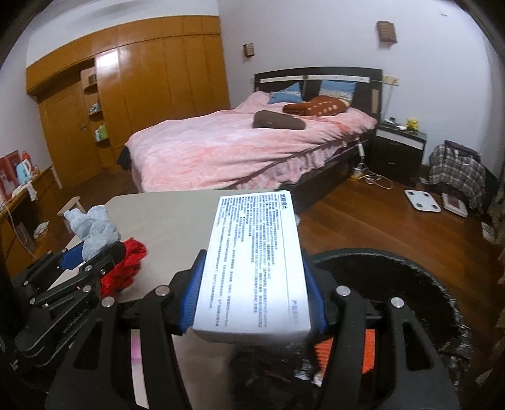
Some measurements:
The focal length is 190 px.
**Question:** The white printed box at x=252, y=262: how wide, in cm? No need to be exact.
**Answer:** 5 cm

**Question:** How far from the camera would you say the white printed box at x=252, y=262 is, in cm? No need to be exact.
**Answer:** 10 cm

